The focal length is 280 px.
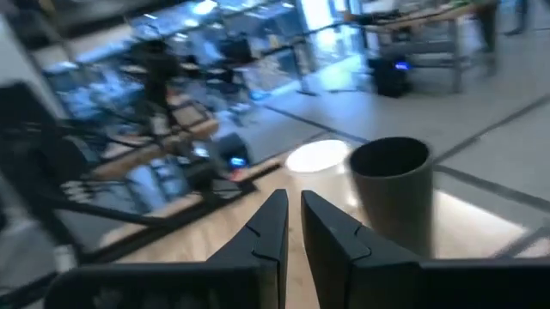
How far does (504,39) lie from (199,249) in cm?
523.2

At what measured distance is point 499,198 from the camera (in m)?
1.597

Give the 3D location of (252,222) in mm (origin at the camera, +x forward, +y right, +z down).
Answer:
(76, -6, 19)

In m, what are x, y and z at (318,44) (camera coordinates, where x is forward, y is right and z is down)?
(4.619, 0.736, -1.826)

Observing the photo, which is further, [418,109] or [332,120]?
[332,120]

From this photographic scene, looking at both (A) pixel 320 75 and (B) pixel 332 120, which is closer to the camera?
(B) pixel 332 120

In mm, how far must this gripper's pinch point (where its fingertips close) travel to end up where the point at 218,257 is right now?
54

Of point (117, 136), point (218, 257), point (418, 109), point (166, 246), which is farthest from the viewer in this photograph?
point (418, 109)

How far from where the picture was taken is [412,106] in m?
3.030

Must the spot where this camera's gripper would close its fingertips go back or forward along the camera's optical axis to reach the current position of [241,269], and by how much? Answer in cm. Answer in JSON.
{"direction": "back", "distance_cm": 7.4}

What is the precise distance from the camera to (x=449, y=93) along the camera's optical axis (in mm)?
3048

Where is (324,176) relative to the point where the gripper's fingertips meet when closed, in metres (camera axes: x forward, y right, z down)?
(0.246, 0.053, 0.009)

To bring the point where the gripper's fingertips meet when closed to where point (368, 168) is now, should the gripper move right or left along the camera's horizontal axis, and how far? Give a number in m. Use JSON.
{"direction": "right", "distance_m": 0.086}

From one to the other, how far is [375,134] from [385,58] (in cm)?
144.2

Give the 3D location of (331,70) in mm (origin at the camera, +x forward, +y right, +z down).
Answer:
(4797, 984, -1438)

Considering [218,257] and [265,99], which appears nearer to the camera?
[218,257]

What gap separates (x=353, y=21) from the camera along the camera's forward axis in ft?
13.932

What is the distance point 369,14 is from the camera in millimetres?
4028

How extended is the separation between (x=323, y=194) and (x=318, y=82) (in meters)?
4.644

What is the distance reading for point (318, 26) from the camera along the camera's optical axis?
14.884 feet

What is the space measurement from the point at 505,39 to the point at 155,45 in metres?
5.167

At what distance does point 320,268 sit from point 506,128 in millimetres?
2779

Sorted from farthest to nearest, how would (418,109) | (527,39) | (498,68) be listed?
(527,39) → (498,68) → (418,109)

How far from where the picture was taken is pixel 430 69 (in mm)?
3951

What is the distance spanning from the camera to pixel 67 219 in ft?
2.307

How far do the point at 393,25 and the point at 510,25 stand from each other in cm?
177.2

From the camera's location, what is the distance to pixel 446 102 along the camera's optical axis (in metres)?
2.856
